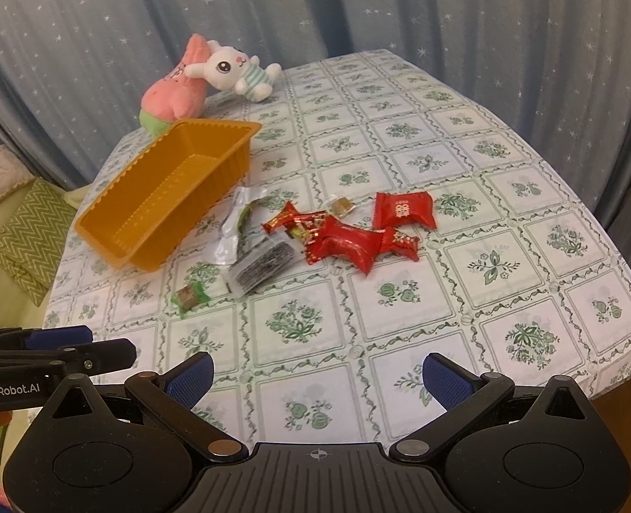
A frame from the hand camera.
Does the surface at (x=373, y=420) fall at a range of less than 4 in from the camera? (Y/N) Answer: N
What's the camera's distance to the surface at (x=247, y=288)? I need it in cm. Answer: 31.3
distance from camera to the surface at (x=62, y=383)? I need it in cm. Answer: 6.5
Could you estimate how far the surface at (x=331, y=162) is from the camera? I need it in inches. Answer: 17.0
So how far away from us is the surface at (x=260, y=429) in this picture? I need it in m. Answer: 0.236
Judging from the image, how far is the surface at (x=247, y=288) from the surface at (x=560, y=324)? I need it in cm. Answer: 30.4
